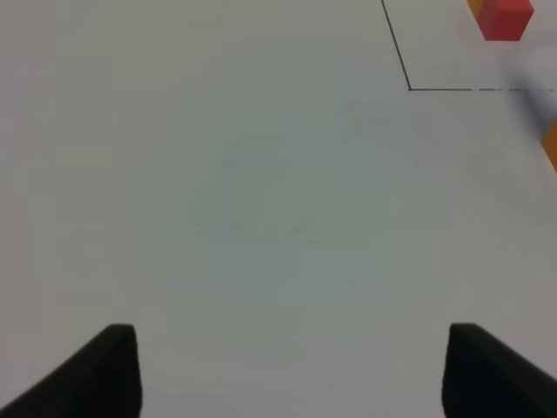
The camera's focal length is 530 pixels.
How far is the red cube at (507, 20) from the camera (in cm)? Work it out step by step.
True size ~ 5.5 cm
Edges: (478, 20), (528, 20)
Size in pixels = 528 - 478 = 50 px
Distance from the camera = focal length * true size / size in pixels = 530 * 5.5 / 50 = 58.3 cm
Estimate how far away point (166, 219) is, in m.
0.415
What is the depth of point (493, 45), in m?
0.604
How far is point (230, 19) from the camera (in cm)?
59.5
